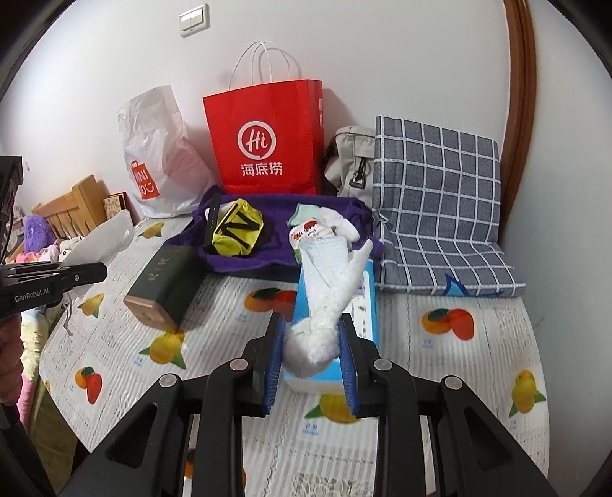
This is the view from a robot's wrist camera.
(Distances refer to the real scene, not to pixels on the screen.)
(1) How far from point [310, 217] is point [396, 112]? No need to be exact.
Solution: 13 inches
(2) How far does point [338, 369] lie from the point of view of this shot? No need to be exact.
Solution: 8 inches
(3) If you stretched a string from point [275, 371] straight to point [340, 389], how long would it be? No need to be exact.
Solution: 6 inches
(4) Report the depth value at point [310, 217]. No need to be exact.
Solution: 17 inches
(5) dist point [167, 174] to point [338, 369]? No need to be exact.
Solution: 19 inches
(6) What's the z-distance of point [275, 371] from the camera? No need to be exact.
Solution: 3 inches
